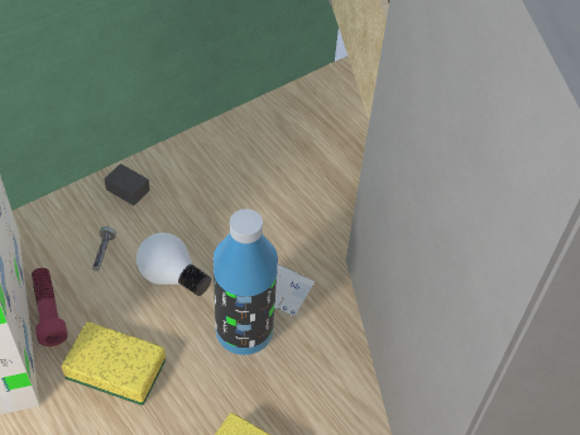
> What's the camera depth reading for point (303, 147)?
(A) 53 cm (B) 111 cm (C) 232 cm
B
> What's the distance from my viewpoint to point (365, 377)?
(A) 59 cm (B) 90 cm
B
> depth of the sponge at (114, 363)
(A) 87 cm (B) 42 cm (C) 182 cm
A
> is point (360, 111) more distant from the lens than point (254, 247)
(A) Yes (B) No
A
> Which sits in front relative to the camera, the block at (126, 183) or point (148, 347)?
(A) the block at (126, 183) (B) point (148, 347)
B
